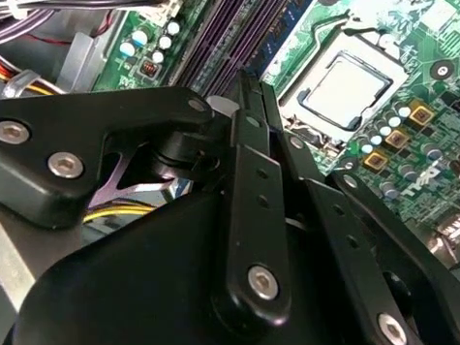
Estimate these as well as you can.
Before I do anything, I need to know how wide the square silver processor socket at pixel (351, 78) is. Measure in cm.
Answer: 6 centimetres
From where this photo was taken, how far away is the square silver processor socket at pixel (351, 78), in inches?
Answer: 8 inches
